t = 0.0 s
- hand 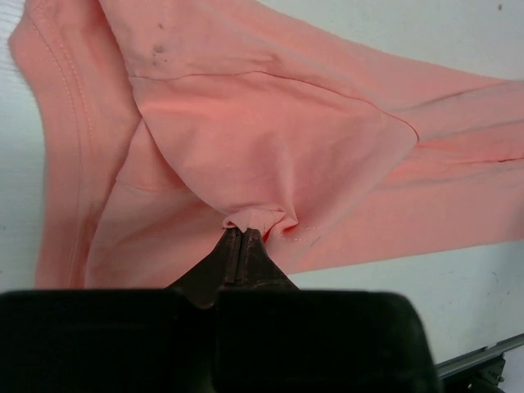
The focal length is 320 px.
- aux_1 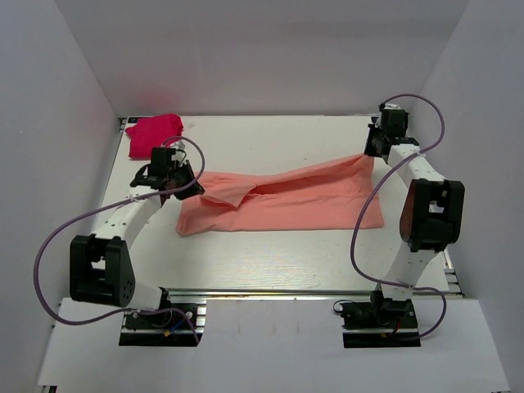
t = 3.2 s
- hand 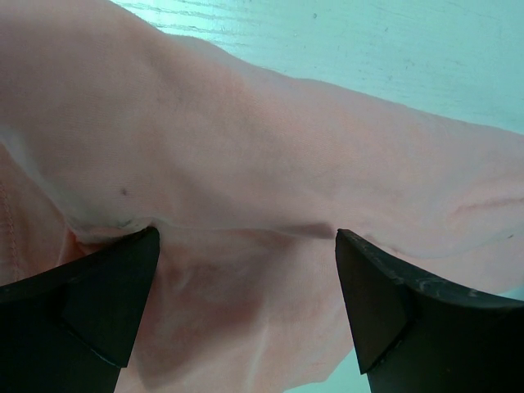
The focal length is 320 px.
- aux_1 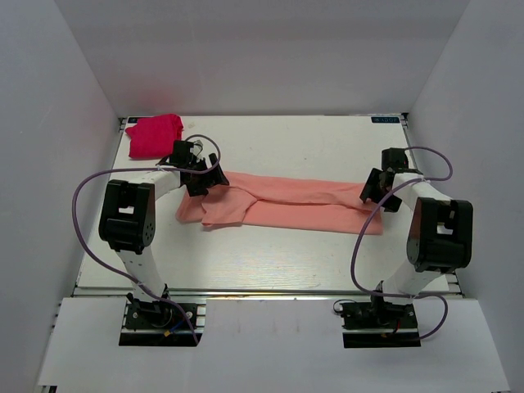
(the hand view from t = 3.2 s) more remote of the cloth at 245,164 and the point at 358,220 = the point at 358,220
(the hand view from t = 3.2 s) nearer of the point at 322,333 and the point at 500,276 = the point at 322,333
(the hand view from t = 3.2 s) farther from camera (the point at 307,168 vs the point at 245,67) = the point at 307,168
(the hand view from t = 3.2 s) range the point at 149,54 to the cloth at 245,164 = 6.2cm
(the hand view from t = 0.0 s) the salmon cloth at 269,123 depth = 24.5cm
